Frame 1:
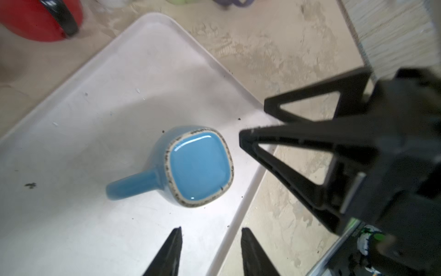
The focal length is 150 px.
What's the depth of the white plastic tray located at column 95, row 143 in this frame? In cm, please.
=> 18.2
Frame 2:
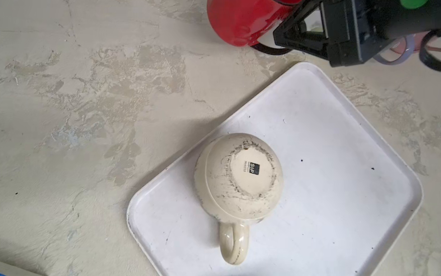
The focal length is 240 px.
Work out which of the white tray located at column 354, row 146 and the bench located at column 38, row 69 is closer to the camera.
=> bench
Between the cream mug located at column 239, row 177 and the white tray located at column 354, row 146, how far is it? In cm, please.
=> 25.5
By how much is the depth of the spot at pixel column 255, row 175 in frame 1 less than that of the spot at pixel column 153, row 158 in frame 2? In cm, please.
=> 7.8
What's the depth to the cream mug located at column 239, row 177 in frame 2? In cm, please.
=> 25.0
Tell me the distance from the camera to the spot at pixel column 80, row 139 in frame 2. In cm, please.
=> 29.7
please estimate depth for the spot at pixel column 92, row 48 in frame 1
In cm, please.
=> 20.0
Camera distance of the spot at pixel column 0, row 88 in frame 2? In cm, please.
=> 28.5
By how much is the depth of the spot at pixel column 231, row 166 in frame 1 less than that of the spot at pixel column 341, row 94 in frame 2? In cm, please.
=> 31.0
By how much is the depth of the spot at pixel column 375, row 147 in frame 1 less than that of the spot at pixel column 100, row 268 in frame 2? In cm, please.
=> 19.8
